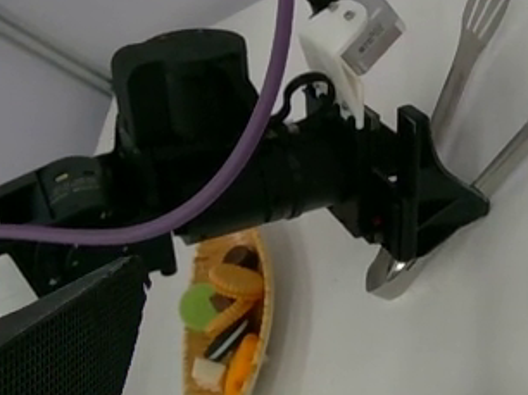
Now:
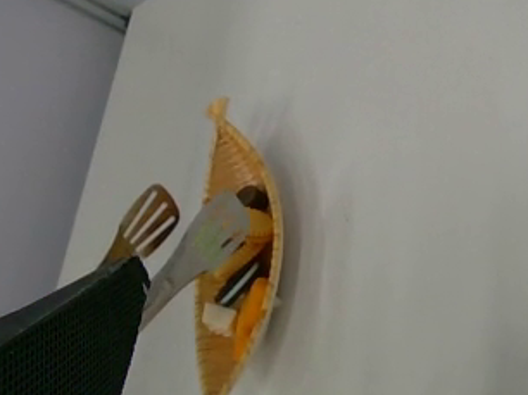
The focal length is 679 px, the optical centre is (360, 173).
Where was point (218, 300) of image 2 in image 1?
[207, 356]
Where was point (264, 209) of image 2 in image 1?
[255, 268]
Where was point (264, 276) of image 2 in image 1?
[255, 332]
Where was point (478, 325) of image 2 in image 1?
[463, 377]
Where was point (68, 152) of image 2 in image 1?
hidden
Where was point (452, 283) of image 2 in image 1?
[438, 338]
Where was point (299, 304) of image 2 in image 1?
[287, 360]
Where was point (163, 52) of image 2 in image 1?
hidden
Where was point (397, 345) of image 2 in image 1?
out of view
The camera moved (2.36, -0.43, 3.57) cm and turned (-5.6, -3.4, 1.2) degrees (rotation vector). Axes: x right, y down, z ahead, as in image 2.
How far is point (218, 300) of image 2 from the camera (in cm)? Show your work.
In image 1: (207, 356)
Lens distortion: small
Without the rotation = (207, 356) rotated by (5.6, 3.4, -1.2) degrees = (255, 287)
Disparity in x = 255 − 218 = 37 px
Pixels from centre = 255 − 360 = -105 px
Depth = (focal length × move right − pixels from centre × move ahead) ÷ disparity = (679 × 2.36 − (-105) × 3.57) ÷ 37 = (1602.44 − (-374.85)) ÷ 37 = 1977.29 ÷ 37 = 53.4 cm
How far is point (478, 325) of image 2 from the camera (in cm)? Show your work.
In image 1: (463, 377)
Lens distortion: small
Without the rotation = (463, 377) rotated by (5.6, 3.4, -1.2) degrees = (505, 306)
Disparity in x = 505 − 478 = 27 px
Pixels from centre = 505 − 360 = 145 px
Depth = (focal length × move right − pixels from centre × move ahead) ÷ disparity = (679 × 2.36 − 145 × 3.57) ÷ 27 = (1602.44 − 517.65) ÷ 27 = 1084.79 ÷ 27 = 40.2 cm
